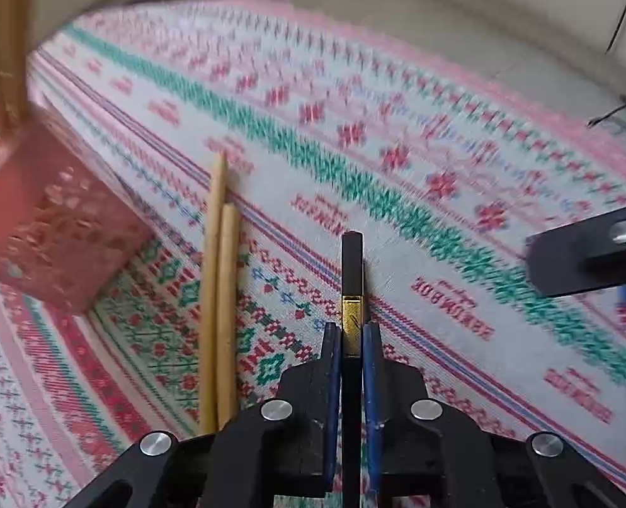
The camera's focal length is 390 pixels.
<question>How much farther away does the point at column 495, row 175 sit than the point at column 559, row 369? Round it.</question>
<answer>Around 0.04m, I think.</answer>
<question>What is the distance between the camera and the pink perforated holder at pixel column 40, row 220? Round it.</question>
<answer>Maybe 0.13m.</answer>
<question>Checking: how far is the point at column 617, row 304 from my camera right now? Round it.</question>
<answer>Looks like 0.14m.</answer>
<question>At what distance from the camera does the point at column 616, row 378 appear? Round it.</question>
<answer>The camera is 0.13m from the point at column 616, row 378.</answer>
